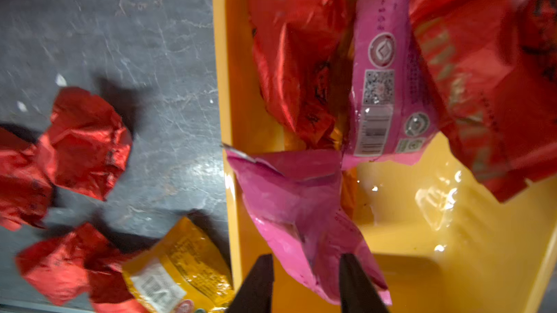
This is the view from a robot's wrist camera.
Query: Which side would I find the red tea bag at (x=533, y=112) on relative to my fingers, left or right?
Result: Right.
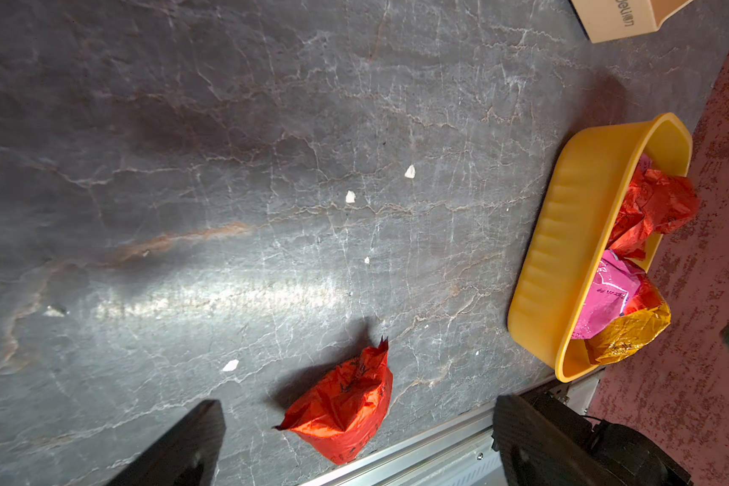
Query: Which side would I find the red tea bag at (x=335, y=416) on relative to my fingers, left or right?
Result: Left.
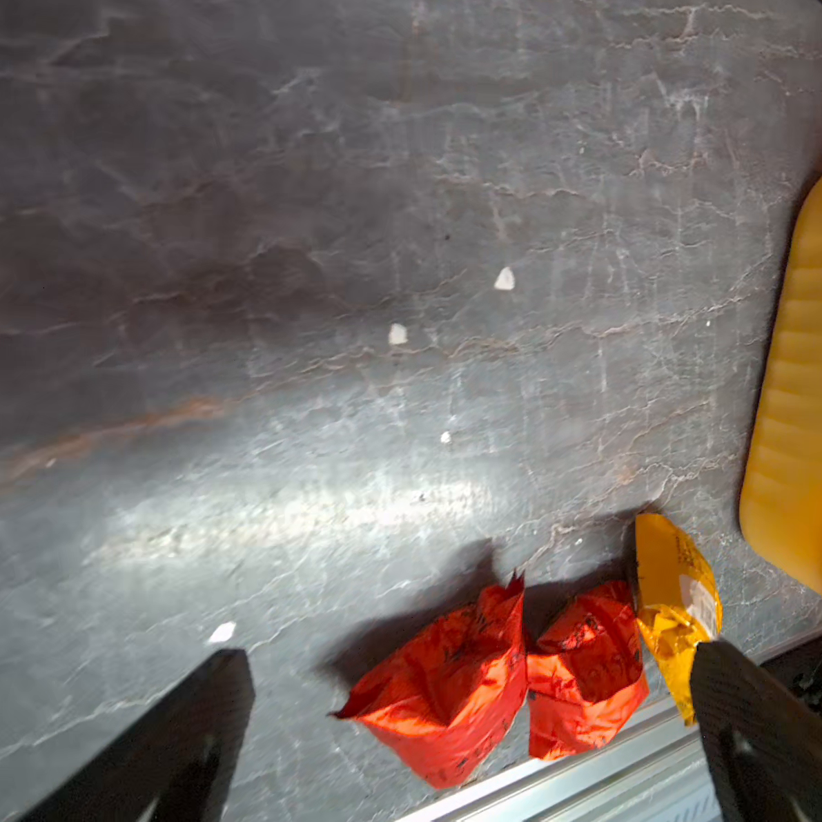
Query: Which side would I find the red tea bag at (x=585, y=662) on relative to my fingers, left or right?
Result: Right.
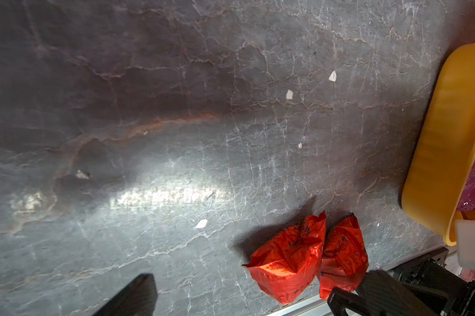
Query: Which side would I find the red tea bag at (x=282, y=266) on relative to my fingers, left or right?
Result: Right.
